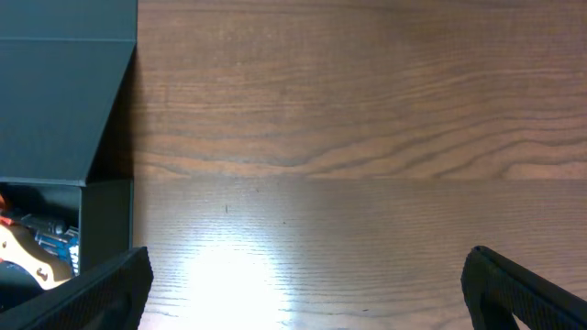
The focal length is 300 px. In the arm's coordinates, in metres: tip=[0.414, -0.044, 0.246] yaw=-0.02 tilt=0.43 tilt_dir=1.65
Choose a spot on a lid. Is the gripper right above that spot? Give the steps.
Lid: pixel (68, 38)
Spot straight below the gripper: (302, 192)
Offset right in the image ≈ -0.288 m
Offset up in the image ≈ 0.188 m
Image right, in the arm's axes = (cos(yaw), sin(yaw)) = (cos(-0.02), sin(-0.02)) = (1.000, -0.020)
Image up, in the arm's axes = (-sin(yaw), cos(yaw)) = (0.020, 1.000)
Move = offset right * image right + offset up * image up = -0.288 * (1.000, -0.020) + 0.188 * (0.020, 1.000) = (-0.284, 0.194) m
New position = tip + move = (0.414, -0.044) + (-0.284, 0.194) = (0.130, 0.150) m
Distance to move = sqrt((-0.284)^2 + 0.194^2) = 0.344 m
Lined up (within 0.02 m)? 0.344 >= 0.02, so no
